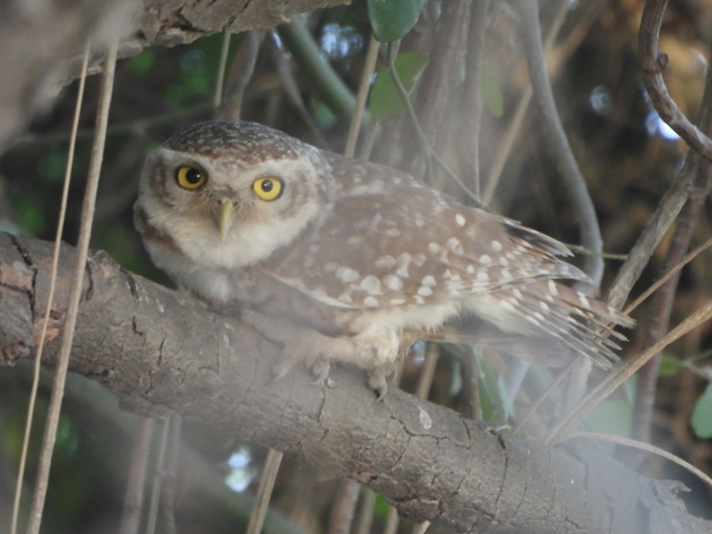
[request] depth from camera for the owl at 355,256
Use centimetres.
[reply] I'd say 43.9 centimetres.
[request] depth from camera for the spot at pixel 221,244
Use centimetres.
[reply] I'd say 43.2 centimetres.
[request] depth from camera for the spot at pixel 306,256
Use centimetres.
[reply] I'd say 43.7 centimetres.
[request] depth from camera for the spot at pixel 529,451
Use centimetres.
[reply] I'd say 43.5 centimetres.
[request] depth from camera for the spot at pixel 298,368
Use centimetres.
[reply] I'd say 39.8 centimetres.
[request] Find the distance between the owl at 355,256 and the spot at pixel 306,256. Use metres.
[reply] approx 0.019 metres
